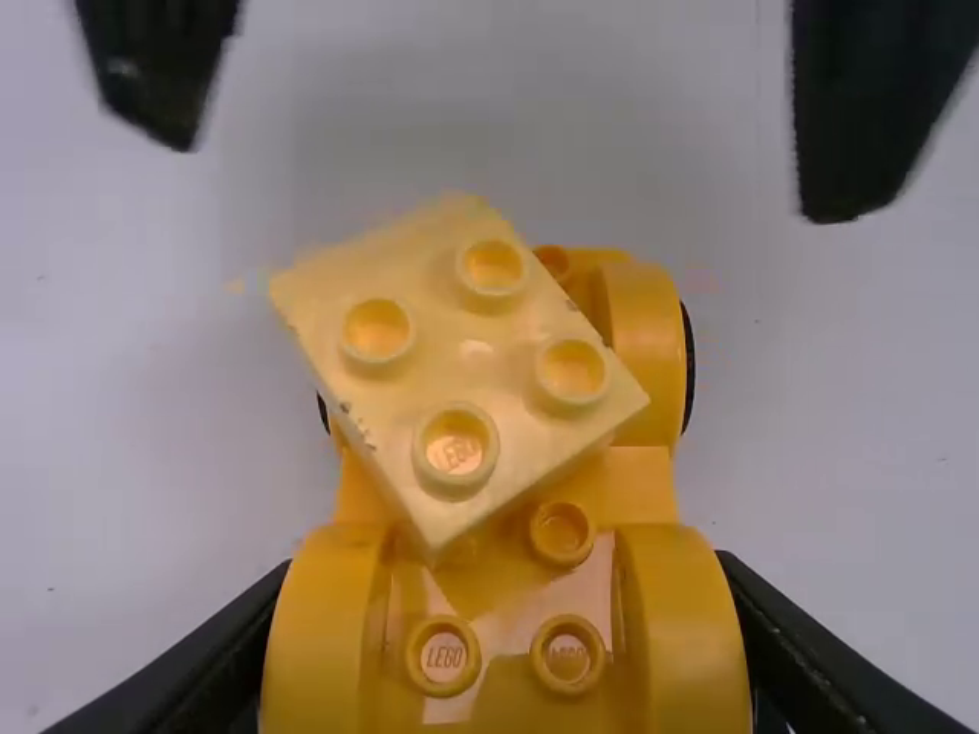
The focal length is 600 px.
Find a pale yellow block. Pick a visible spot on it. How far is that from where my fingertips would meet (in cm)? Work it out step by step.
Where the fingertips would meet: pixel (505, 589), depth ≈ 9.5 cm
Pale yellow block: pixel (458, 383), depth ≈ 7.2 cm
Ahead = object depth - fingertip depth = 7.2 - 9.5 = -2.3 cm
Right of the fingertips ≈ -0.6 cm
Down from the fingertips ≈ -3.3 cm
Total distance = sqrt(ahead^2 + right^2 + down^2) = sqrt((-2.3)^2 + (-0.6)^2 + (-3.3)^2) = 4.1 cm
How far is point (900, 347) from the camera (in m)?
0.129
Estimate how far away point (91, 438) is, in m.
0.115
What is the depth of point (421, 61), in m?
0.176
